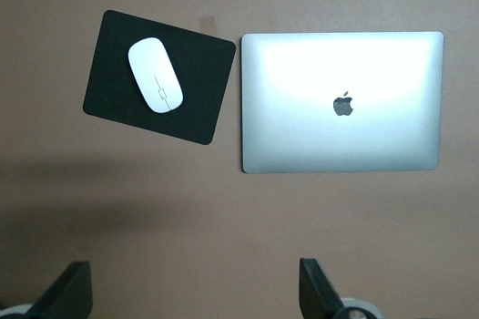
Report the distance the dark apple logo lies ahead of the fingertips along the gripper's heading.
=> Roughly 0.379 m ahead of the tips.
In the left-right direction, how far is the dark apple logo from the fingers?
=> Estimate: 0.197 m right.
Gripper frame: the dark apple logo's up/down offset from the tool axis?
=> Around 0.069 m up, I think.
